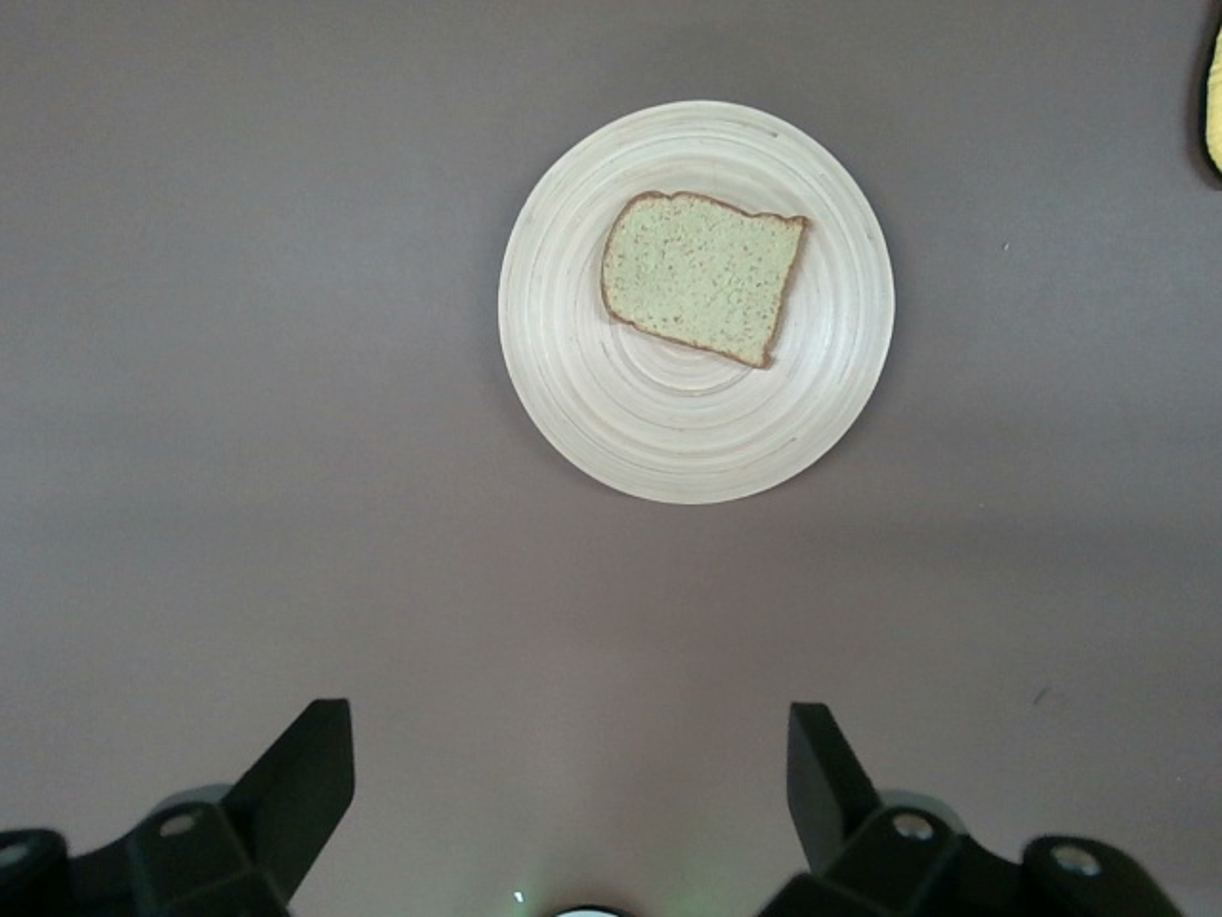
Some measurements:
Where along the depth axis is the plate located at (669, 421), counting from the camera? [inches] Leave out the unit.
23.7
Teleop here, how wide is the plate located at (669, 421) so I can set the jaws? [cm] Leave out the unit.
29.9
